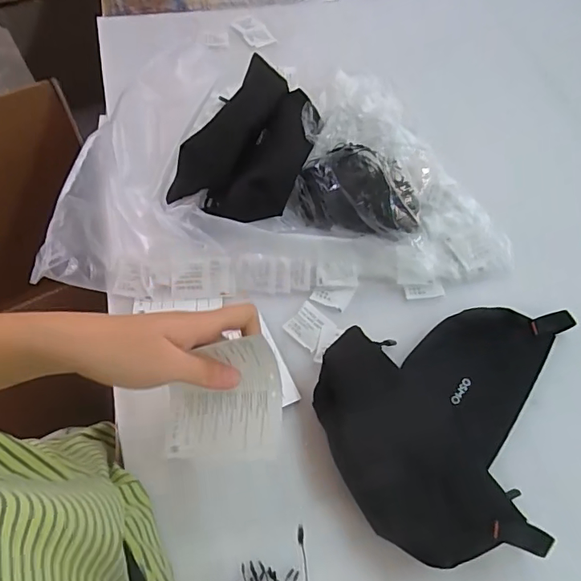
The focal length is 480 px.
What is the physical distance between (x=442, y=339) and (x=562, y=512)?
164 millimetres

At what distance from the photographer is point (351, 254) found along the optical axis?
0.479m

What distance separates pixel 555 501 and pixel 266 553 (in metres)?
0.235

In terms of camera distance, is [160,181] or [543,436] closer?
[543,436]

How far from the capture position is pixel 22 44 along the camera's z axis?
1.593 m

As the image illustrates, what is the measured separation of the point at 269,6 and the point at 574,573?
31.33 inches

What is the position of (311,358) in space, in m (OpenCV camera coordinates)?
(0.020, 0.064, 0.451)

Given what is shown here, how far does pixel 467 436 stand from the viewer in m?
0.400

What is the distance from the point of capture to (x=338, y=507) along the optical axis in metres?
0.388

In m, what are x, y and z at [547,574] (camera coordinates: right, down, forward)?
(0.194, 0.215, 0.362)

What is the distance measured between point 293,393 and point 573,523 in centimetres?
24.6

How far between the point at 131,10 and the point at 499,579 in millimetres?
881

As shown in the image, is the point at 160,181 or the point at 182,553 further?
the point at 160,181

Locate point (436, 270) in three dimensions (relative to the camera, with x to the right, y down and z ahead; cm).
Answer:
(14.7, -2.1, 48.5)

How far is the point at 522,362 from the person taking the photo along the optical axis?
0.429 meters

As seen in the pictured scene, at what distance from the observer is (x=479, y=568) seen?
36.5cm

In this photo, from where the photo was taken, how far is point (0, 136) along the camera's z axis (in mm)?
954

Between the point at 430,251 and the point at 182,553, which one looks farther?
the point at 430,251

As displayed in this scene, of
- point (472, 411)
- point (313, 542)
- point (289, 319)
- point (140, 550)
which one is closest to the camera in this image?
point (140, 550)

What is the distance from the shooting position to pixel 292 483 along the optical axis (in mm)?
396

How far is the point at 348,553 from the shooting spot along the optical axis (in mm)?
373

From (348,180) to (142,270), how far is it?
225 mm

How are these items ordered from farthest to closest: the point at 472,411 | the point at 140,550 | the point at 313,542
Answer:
the point at 472,411, the point at 313,542, the point at 140,550
